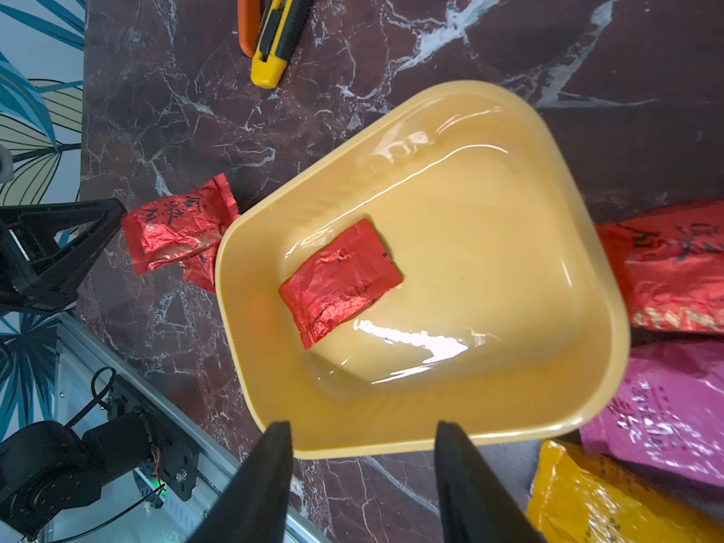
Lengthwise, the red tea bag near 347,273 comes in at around 3.7 inches.
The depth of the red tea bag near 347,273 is 10.1 inches.
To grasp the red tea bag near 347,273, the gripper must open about 2.2 inches.
